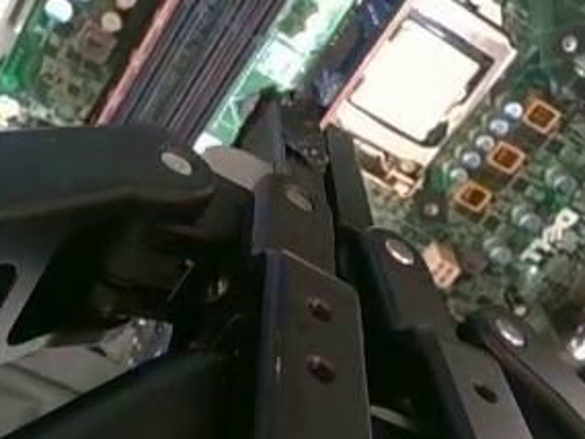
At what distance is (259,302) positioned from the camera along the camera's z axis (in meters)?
0.092

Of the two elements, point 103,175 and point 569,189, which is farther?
point 569,189

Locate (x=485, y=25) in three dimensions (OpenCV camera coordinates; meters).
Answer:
(0.062, -0.062, 0.260)

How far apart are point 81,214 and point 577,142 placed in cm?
23.3

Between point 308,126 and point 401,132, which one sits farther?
point 401,132

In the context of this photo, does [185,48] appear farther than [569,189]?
No

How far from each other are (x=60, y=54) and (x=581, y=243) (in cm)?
20.2

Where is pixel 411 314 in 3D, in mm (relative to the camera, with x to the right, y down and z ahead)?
(16, 13, 111)

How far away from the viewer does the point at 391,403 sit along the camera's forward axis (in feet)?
0.329

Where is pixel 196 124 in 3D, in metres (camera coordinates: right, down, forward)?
(-0.032, -0.032, 0.270)

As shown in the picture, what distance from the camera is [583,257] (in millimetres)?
315

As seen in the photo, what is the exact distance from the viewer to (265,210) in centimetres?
11.6

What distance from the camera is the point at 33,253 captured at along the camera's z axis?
92 millimetres

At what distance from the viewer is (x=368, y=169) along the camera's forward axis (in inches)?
11.27

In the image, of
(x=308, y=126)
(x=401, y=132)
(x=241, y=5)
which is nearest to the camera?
(x=308, y=126)

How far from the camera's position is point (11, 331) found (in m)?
0.099

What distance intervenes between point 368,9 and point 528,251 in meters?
0.166

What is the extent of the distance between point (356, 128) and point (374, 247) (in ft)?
0.510

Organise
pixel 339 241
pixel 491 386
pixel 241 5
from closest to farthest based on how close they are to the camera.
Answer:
pixel 491 386 < pixel 339 241 < pixel 241 5

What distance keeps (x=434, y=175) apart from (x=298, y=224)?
18.3 centimetres

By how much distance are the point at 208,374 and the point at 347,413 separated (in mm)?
15

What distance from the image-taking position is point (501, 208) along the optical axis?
301 millimetres

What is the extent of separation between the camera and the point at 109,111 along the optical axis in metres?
0.258
